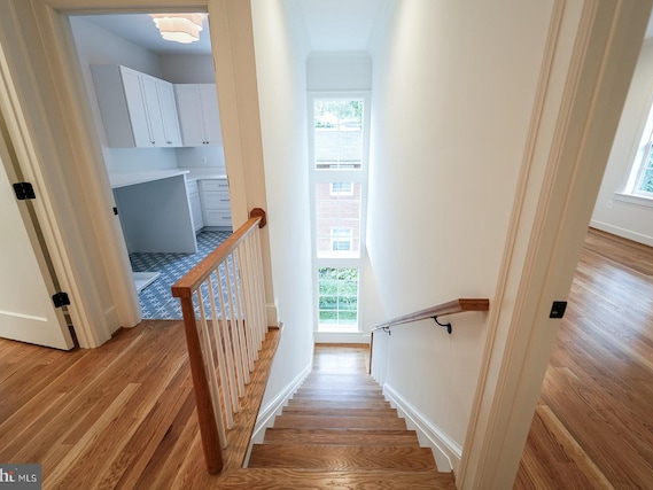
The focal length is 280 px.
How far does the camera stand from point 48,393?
1.60m

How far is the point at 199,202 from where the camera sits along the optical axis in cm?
486

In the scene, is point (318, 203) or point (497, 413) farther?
point (318, 203)

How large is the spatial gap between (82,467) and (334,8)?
150 inches

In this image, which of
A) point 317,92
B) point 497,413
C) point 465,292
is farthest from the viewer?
point 317,92

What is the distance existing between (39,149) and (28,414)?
1.44 meters

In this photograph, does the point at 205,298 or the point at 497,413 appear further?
the point at 205,298

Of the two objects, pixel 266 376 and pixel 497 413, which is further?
pixel 266 376

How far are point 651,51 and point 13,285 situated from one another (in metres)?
7.39

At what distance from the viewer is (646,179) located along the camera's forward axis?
158 inches

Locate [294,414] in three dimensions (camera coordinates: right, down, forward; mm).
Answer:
(-250, 1322, 2193)

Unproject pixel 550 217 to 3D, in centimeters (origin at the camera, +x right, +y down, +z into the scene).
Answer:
(60, -7, 74)

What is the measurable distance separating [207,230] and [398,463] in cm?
459

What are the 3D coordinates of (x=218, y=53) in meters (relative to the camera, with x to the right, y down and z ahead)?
(-0.58, -1.04, 1.53)

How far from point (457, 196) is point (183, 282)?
3.89 feet

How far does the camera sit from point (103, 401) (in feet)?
5.12

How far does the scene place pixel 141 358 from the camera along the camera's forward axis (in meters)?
1.87

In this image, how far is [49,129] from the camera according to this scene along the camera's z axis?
166 cm

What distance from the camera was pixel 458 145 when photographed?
127 cm

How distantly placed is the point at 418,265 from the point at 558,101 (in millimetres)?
1340

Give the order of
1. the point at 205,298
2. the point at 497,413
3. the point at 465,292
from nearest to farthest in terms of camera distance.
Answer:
the point at 497,413, the point at 465,292, the point at 205,298

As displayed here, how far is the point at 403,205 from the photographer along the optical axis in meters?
2.35

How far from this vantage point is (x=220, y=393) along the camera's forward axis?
1.42 meters
